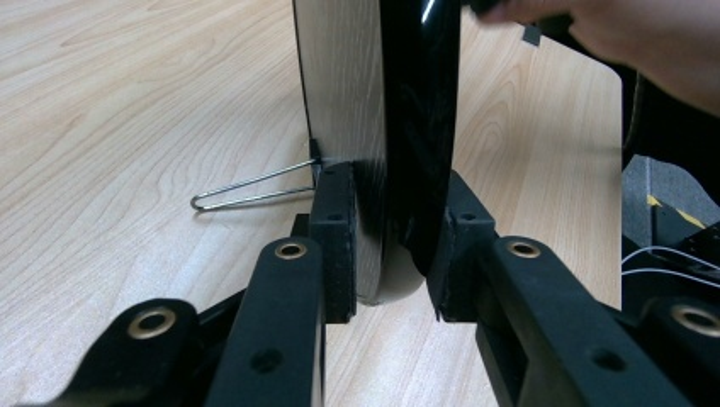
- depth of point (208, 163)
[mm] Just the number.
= 228
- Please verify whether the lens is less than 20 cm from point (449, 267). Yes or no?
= yes
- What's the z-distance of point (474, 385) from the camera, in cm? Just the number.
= 18.7
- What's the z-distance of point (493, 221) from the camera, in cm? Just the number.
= 8.1
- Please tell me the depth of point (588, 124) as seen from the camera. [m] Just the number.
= 0.357
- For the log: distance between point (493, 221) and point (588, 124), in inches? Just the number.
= 13.7
